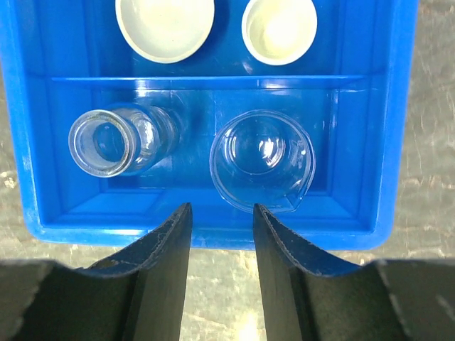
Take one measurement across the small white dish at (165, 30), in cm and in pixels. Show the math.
Actual size ≈ 5.8 cm
Edges: (121, 31), (209, 31)
Size in the image = 209 - 121 = 88 px
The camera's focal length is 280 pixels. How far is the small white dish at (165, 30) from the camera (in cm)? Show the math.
Depth = focal length * actual size / size in the image = 280 * 5.8 / 88 = 18.5 cm
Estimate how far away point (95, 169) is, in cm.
14.5
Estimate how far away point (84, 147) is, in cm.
14.6
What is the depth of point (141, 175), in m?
0.224
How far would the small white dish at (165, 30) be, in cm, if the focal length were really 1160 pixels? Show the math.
Depth = focal length * actual size / size in the image = 1160 * 5.8 / 88 = 76.5 cm
